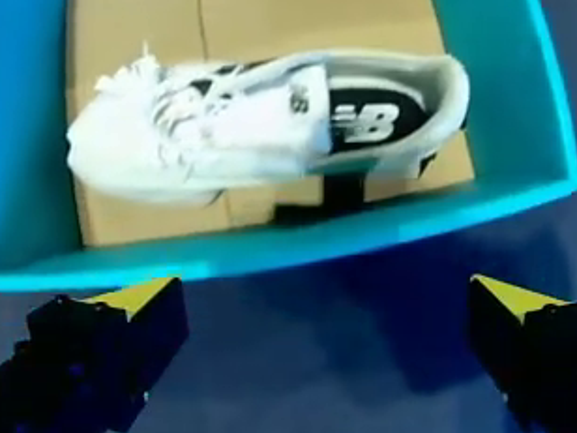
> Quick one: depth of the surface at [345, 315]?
13.0 inches
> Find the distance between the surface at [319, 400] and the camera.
13.4 inches
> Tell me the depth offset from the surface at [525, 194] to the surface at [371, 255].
5.7 inches
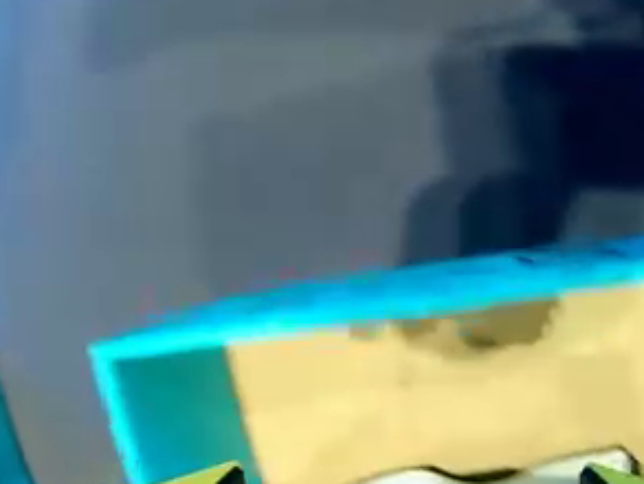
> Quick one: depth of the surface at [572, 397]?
11.1 inches
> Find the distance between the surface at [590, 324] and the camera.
11.0 inches
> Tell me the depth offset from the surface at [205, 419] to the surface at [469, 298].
-5.5 inches
